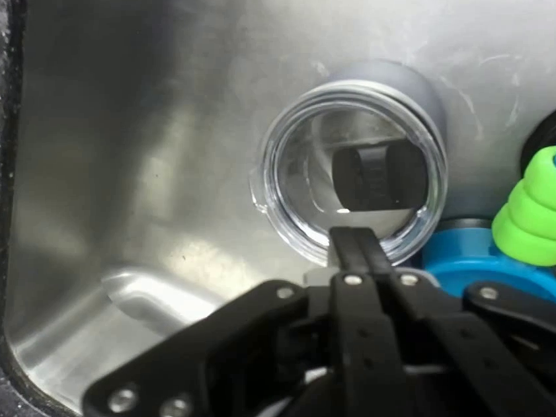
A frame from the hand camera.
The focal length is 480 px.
Comparing the green handle at <555, 202> with the blue cup at <480, 260>, the nearer to the camera is the green handle.
Looking through the camera, pixel <534, 59> is about 11.2 in away.
The camera sees pixel <310, 5> at a depth of 12.2 in.
The segment joining the green handle at <555, 202> and pixel <534, 59> has a length of 4.3 in.
In the comparison between pixel <52, 387> and pixel <487, 261>, the closer to the camera is pixel <487, 261>.
From the camera's viewpoint, the closer of pixel <539, 279> and pixel <256, 96> is pixel <539, 279>.
